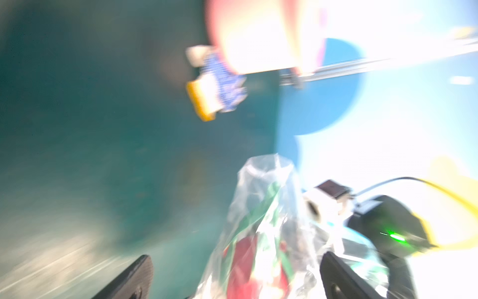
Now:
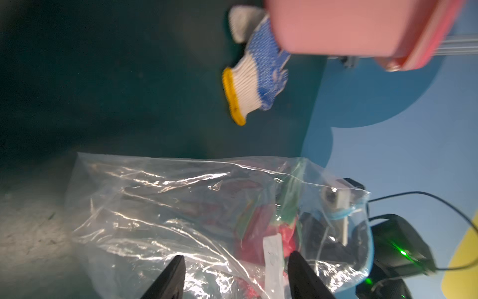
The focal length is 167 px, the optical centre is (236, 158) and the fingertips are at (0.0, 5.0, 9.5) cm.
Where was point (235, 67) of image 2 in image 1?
[194, 81]
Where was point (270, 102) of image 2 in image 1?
[229, 107]
